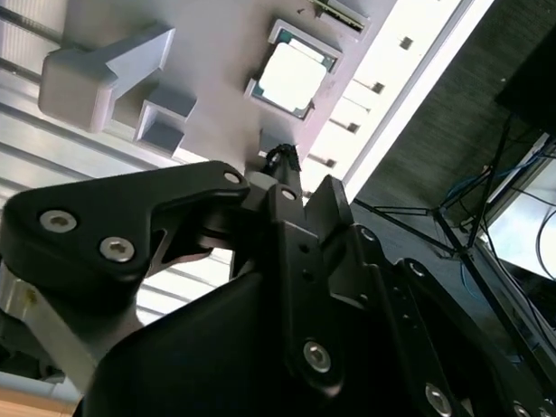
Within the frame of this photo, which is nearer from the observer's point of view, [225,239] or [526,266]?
[225,239]

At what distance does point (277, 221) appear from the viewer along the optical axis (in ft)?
0.34

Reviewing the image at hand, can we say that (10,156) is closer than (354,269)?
No

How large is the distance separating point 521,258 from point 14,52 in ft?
5.22

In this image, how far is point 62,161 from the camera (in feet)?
1.11

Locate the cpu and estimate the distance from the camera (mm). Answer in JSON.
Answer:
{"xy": [292, 75], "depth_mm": 274}

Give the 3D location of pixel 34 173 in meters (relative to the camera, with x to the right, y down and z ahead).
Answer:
(-0.236, -0.034, 0.345)

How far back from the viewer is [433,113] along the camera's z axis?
1169 mm

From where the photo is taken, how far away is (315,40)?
0.26m

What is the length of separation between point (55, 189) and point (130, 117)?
0.26m

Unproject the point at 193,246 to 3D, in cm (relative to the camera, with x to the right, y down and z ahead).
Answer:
(-2.6, 1.2, 11.3)

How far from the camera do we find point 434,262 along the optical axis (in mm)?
1541

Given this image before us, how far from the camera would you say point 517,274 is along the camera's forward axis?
4.840 feet

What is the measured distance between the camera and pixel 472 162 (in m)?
1.27

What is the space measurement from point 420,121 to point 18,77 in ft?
3.75

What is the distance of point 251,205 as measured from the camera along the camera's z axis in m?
0.12

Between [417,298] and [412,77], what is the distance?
24.2cm

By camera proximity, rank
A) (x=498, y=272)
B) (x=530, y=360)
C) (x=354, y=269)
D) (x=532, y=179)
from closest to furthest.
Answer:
(x=354, y=269), (x=530, y=360), (x=498, y=272), (x=532, y=179)
